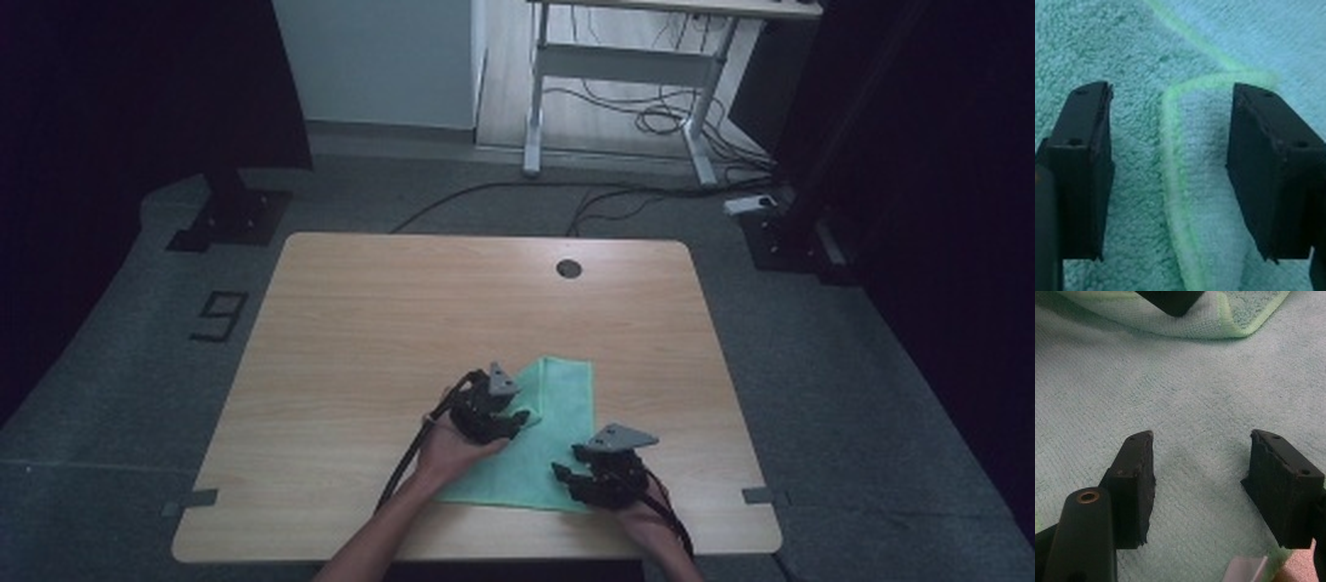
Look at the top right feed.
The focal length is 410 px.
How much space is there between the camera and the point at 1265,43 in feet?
0.483

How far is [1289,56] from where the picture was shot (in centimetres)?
14.6

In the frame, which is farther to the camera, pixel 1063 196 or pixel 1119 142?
pixel 1119 142

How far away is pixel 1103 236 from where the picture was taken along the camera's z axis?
8.9 centimetres

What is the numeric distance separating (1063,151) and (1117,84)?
0.164ft

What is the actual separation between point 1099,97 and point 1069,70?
1.31 inches

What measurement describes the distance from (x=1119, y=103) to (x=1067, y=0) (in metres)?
0.044

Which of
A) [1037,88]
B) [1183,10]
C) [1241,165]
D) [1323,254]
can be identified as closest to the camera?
[1323,254]

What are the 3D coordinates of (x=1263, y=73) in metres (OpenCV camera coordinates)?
(0.027, -0.024, 0.136)

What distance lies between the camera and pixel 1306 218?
0.264ft

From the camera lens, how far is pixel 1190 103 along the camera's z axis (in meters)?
0.111

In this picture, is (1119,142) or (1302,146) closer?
(1302,146)

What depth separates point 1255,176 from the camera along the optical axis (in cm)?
8.8

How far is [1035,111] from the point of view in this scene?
0.115m

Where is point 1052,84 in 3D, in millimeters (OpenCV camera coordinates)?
(-39, -18, 120)

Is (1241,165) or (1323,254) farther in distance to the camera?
(1241,165)

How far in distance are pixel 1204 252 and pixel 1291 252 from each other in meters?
0.020

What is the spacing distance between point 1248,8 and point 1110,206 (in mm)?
95

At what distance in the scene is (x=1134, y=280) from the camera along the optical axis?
0.092 meters

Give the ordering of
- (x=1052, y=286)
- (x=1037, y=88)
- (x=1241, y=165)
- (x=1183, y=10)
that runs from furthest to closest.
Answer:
(x=1183, y=10) > (x=1037, y=88) > (x=1241, y=165) > (x=1052, y=286)

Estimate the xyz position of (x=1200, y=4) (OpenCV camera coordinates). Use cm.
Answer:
(0.7, -5.3, 15.1)

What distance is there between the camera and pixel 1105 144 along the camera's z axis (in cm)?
8.9

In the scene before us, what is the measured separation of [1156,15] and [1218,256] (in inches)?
3.24
